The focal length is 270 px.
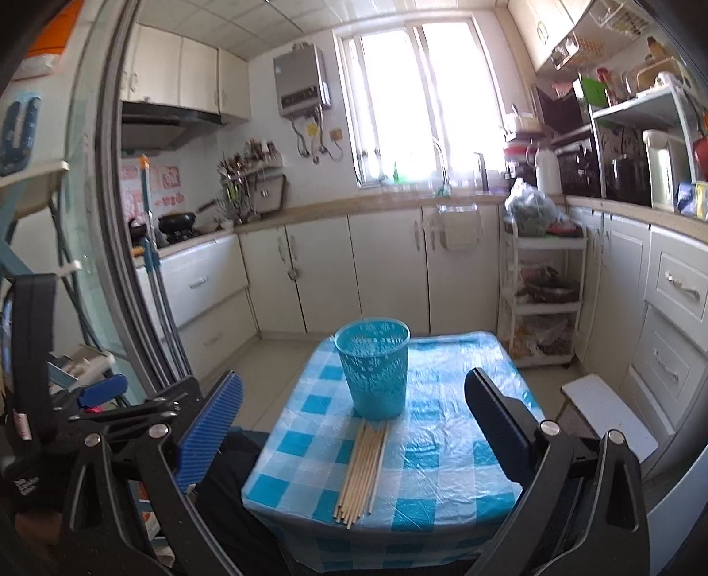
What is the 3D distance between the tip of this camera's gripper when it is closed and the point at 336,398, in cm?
45.5

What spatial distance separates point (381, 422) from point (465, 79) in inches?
81.59

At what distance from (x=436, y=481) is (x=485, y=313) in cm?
112.7

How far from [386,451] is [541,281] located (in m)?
1.022

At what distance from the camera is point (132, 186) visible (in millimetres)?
1217

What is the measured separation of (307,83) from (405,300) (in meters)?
1.571

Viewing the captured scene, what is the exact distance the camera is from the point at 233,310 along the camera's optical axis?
1.533m

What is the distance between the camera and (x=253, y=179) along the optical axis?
6.003 feet

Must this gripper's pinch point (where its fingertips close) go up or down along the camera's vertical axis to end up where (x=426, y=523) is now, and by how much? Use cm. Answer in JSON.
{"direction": "down", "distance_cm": 25.5}

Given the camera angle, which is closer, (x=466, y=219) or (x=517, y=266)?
(x=517, y=266)

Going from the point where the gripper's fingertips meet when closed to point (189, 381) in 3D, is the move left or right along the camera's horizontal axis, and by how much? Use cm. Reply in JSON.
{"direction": "left", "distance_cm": 11.4}

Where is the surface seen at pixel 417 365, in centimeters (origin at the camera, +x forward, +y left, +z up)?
(61.3, -15.0, -16.0)

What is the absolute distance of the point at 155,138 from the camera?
3.762 ft

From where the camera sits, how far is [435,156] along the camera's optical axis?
1.588 metres

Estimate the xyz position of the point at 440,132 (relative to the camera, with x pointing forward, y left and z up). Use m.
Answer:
(1.515, -0.580, 1.099)

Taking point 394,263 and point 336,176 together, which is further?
point 336,176

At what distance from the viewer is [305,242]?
4.698 ft

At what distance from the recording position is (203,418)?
0.076 m

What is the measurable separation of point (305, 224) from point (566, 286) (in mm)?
1317

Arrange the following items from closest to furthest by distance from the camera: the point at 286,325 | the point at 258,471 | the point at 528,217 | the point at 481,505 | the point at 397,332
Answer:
the point at 481,505
the point at 258,471
the point at 397,332
the point at 528,217
the point at 286,325

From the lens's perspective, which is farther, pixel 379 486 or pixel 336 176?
pixel 336 176

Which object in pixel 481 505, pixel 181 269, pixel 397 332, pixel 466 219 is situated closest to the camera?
pixel 481 505

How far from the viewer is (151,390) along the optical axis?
0.427 metres

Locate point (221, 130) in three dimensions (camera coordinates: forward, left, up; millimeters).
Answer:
(1740, 1094, 1373)

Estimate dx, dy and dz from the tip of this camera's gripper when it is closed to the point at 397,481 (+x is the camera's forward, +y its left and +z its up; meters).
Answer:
(0.201, -0.063, -0.235)

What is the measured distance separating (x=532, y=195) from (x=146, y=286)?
1595 millimetres

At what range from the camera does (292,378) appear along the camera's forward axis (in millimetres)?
1346
